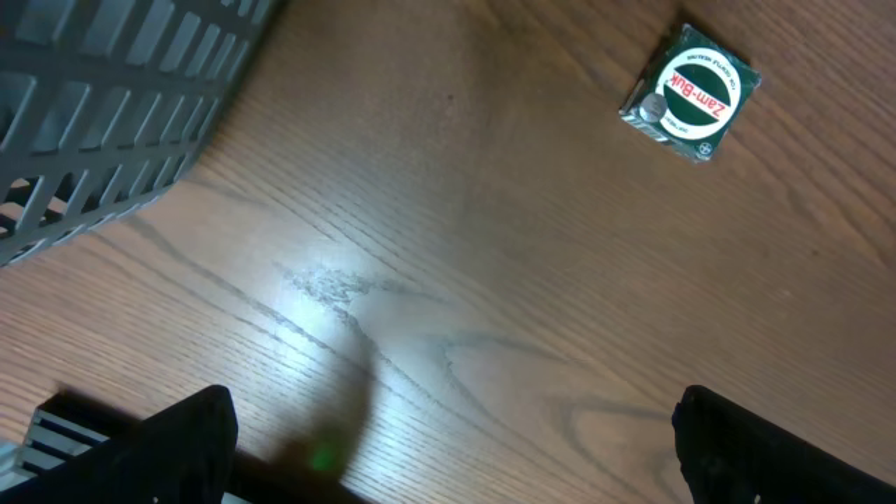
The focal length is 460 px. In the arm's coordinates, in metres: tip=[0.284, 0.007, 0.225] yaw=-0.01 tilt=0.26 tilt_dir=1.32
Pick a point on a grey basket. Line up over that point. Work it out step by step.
Grey basket: pixel (119, 67)
Where the gripper would land: (430, 233)
Gap right in the image ≈ -0.114 m
Gap up in the image ≈ 0.084 m
Image right, in the arm's axes = (cos(yaw), sin(yaw)) = (cos(-0.01), sin(-0.01)) = (1.000, -0.010)
Image up, in the arm's axes = (-sin(yaw), cos(yaw)) = (0.010, 1.000)
Move = gap right × image right + gap up × image up = -0.114 × (1.000, -0.010) + 0.084 × (0.010, 1.000) = (-0.113, 0.085) m
Goal = tip + move = (0.284, 0.007) + (-0.113, 0.085) = (0.171, 0.092) m
Distance to move = √((-0.113)² + 0.085²) = 0.141 m
Lined up before the move (within 0.02 m)? 0.141 ≥ 0.02, so no
